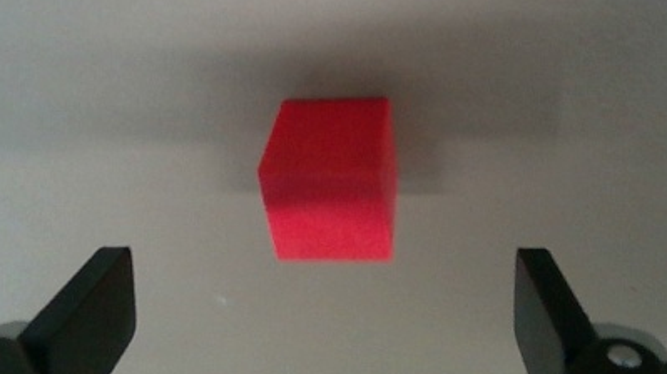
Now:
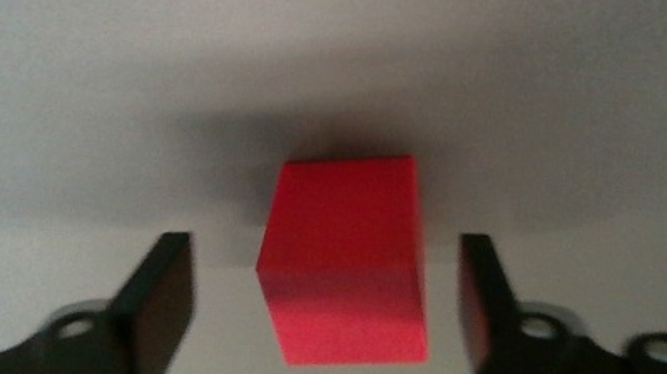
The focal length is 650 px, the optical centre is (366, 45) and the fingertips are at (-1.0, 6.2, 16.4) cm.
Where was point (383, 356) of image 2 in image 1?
[358, 254]
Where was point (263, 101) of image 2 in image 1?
[266, 45]
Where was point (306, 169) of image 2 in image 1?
[301, 105]
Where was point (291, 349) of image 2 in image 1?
[283, 245]
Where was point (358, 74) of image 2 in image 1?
[347, 26]
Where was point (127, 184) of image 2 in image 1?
[144, 110]
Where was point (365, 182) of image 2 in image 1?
[348, 112]
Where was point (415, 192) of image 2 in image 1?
[391, 124]
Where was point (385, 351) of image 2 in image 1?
[359, 249]
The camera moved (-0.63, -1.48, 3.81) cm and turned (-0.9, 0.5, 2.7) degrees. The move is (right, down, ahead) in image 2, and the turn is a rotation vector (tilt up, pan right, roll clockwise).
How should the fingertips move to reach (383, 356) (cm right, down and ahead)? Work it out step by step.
Same point in image 1: (358, 254)
Lens distortion: small
Without the rotation = (358, 254) rotated by (0.9, -0.5, -2.7) degrees = (362, 243)
Disparity in y = 243 - 356 = -113 px
Pixels from centre = 243 - 45 = 198 px
Depth = (focal length * move down - pixels from centre * move ahead) / disparity = (650 * (-1.48) - 198 * 3.81) / (-113) = (-962 - 754.38) / (-113) = -1716.38 / (-113) = 15.2 cm
Right of the camera = (x - centre x) * depth / focal length = (383 - 366) * 15.2 / 650 = 0.4 cm
Down from the camera = (y - centre y) * depth / focal length = (356 - 45) * 15.2 / 650 = 7.3 cm
From the fingertips = (right, down, depth) - fingertips = (0.4, 7.3, 15.2) - (-1.0, 6.2, 16.4) = (1.4, 1.1, -1.2) cm
Between the fingers? maybe
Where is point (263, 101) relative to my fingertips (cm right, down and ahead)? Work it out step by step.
Same point in image 1: (266, 45)
Lens distortion: small
Without the rotation = (266, 45) rotated by (0.9, -0.5, -2.7) degrees = (260, 40)
Disparity in y = 40 - 101 = -61 px
Pixels from centre = 40 - 45 = -5 px
Depth = (focal length * move down - pixels from centre * move ahead) / disparity = (650 * (-1.48) - (-5) * 3.81) / (-61) = (-962 - (-19.05)) / (-61) = -942.95 / (-61) = 15.5 cm
Right of the camera = (x - centre x) * depth / focal length = (263 - 366) * 15.5 / 650 = -2.5 cm
Down from the camera = (y - centre y) * depth / focal length = (101 - 45) * 15.5 / 650 = 1.3 cm
From the fingertips = (right, down, depth) - fingertips = (-2.5, 1.3, 15.5) - (-1.0, 6.2, 16.4) = (-1.5, -4.9, -0.9) cm
Between the fingers? no
